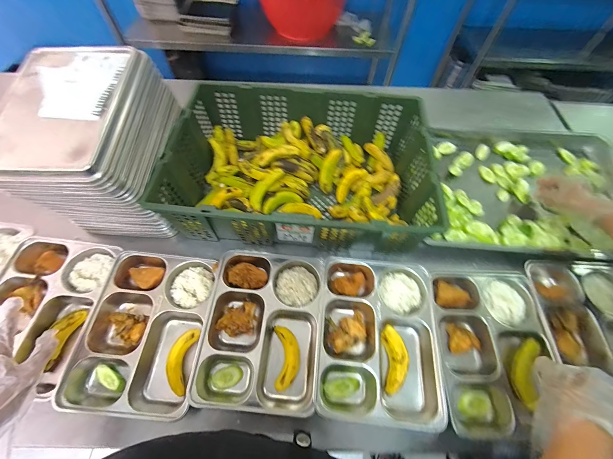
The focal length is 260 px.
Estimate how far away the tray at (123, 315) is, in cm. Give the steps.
Edge pixels: (152, 254), (118, 416)
Actual span ≈ 32.0 cm
Span in the image = sqrt((152 - 118)^2 + (416 - 254)^2) = 166 px
Depth = focal length * actual span / span in the image = 260 * 32.0 / 166 = 50.1 cm
